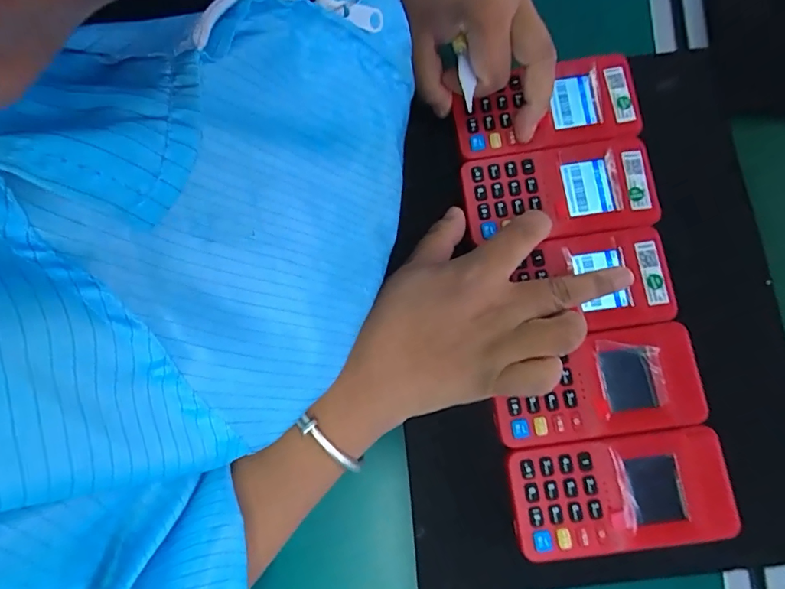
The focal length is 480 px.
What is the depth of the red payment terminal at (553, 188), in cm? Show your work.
Edges: (464, 208), (653, 179)
Physical span ≈ 12.5 cm
Span in pixels = √((653 − 464)² + (208 − 179)²) = 191 px
Depth = focal length × physical span ÷ span in pixels = 480 × 12.5 ÷ 191 = 31.4 cm
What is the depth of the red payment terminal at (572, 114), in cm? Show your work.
Edges: (453, 119), (635, 92)
Physical span ≈ 12.4 cm
Span in pixels = √((635 − 453)² + (119 − 92)²) = 184 px
Depth = focal length × physical span ÷ span in pixels = 480 × 12.4 ÷ 184 = 32.3 cm
